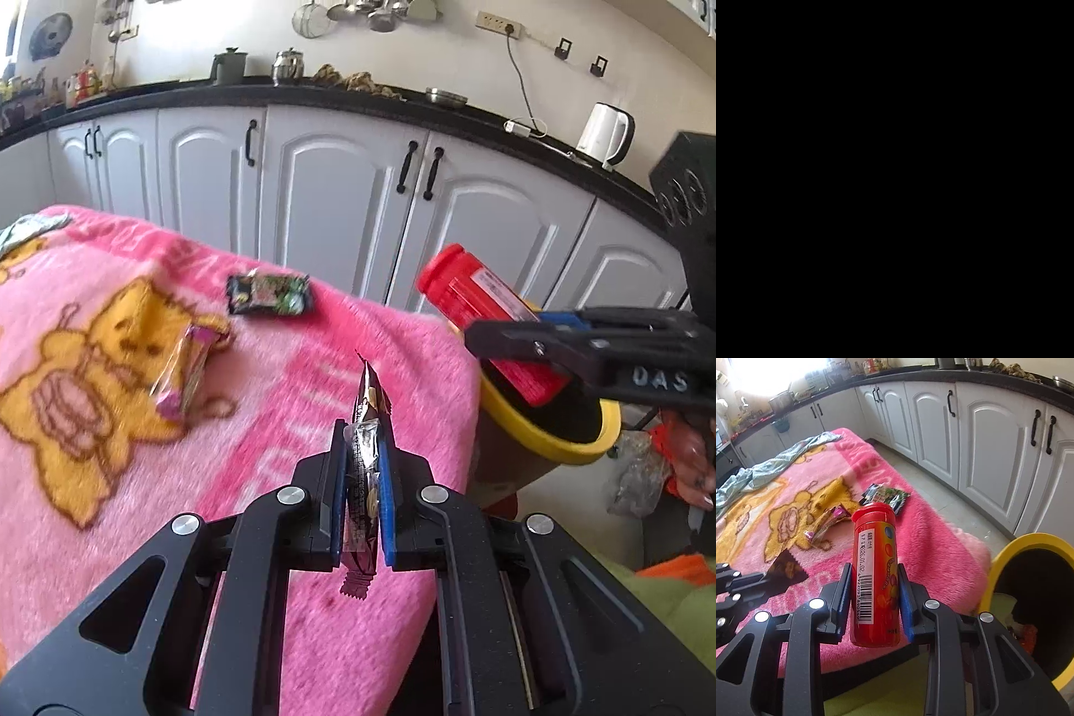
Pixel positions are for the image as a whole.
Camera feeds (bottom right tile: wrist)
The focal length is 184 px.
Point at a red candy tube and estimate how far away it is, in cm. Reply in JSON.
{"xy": [876, 578], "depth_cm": 9.8}
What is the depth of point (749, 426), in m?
1.332
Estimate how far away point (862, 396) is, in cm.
137.5
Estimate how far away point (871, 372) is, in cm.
143.5
